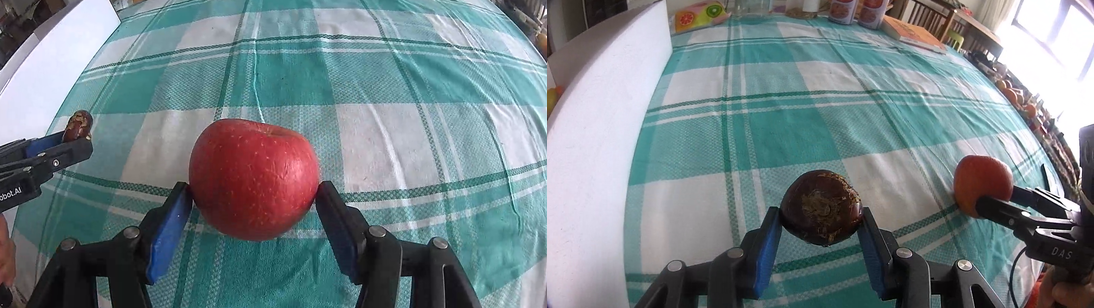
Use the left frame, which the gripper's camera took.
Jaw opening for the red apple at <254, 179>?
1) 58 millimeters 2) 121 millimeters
1) 58 millimeters
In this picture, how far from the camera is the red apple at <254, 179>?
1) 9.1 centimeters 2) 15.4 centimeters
1) 9.1 centimeters
